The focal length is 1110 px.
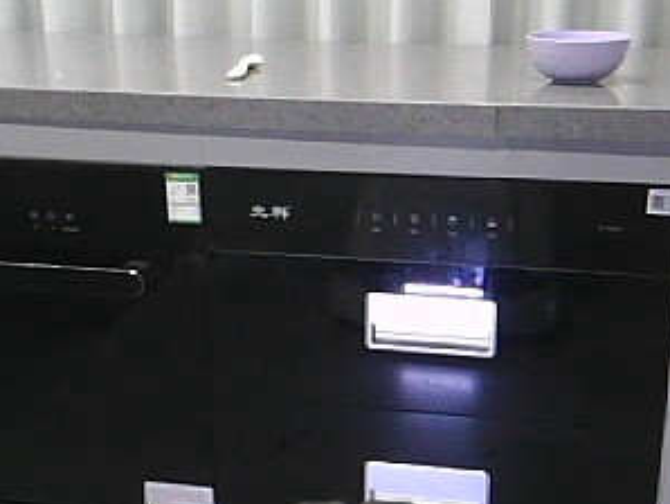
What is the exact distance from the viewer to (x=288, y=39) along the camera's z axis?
2000mm

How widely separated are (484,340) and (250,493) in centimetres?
39.7

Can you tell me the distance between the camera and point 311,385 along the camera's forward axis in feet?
4.685

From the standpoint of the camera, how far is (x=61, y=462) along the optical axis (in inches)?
61.09

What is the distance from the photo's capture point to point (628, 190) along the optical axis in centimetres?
127.2

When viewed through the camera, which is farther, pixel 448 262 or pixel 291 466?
pixel 291 466

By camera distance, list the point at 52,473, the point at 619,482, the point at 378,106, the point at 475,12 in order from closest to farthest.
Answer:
1. the point at 378,106
2. the point at 619,482
3. the point at 52,473
4. the point at 475,12

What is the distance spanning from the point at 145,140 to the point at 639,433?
2.303 ft

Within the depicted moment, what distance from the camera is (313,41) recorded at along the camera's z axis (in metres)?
1.970

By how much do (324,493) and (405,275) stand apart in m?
0.336

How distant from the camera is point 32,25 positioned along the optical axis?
82.55 inches

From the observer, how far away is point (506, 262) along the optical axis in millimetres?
1314

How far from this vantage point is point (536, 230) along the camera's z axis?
1.297 meters

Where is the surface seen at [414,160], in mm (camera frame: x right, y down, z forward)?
(93, -106, 1300)

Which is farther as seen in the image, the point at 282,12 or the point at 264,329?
the point at 282,12

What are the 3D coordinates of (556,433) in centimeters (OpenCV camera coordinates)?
(27.6, 22.6, 137.3)

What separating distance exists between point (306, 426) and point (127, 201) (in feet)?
1.212

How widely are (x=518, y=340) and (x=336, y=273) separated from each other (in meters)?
0.237

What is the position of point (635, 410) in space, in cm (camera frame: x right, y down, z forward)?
(36.5, 19.3, 134.3)

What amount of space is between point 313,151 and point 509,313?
304mm

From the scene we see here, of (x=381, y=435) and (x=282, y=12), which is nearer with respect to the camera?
(x=381, y=435)

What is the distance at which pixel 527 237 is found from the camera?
4.271ft

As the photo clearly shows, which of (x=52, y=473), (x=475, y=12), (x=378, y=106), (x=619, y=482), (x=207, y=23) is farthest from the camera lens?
(x=207, y=23)
